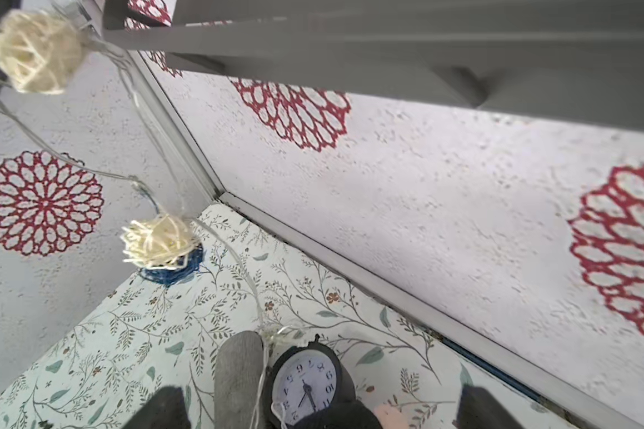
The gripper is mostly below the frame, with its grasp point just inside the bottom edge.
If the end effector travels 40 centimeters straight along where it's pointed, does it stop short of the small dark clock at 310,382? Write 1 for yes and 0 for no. 0
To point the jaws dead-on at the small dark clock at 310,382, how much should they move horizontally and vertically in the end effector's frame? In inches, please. It's 0.6 inches left and 9.8 inches down.
